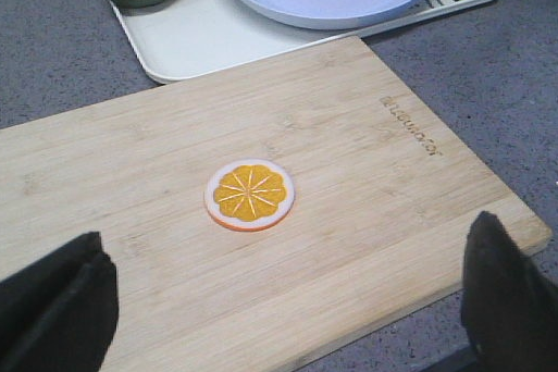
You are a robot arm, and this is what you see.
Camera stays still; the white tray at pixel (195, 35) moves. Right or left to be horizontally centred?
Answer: right
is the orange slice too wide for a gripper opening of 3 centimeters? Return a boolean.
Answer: True
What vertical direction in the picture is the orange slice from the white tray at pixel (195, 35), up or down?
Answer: down
